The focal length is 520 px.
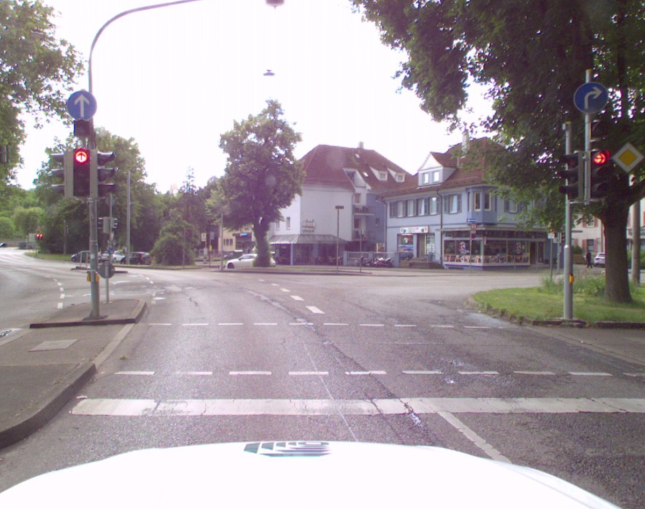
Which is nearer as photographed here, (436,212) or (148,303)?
(148,303)

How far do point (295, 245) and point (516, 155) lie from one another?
47.5m

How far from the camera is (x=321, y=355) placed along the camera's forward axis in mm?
7347

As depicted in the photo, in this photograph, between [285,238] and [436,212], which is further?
[285,238]

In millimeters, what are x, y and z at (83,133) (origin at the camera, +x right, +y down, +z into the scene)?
(-4536, -2263, 9440)

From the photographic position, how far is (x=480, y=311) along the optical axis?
44.4ft

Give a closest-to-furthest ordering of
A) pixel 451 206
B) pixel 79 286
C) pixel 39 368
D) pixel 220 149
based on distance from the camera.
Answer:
1. pixel 39 368
2. pixel 79 286
3. pixel 220 149
4. pixel 451 206

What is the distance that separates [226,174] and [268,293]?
22.3 m

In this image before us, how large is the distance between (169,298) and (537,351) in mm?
10737

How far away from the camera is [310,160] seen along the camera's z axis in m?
60.2

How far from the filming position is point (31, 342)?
8.05 meters

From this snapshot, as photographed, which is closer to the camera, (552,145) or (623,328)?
(623,328)

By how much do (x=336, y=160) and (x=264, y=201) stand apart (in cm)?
2621

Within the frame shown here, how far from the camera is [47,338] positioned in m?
8.52

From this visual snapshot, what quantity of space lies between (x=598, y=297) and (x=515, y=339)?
820 centimetres

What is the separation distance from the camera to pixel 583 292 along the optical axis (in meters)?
19.8

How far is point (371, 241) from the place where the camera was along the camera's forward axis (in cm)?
6145

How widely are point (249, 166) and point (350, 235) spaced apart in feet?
89.0

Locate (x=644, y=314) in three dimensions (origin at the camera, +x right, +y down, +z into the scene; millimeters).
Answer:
(7319, 1340, 12723)

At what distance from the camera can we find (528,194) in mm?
15985

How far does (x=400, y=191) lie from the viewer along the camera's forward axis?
173ft

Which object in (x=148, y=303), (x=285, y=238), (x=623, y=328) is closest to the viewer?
(x=623, y=328)

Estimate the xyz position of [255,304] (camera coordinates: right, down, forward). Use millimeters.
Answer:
(-1856, 1300, 13858)
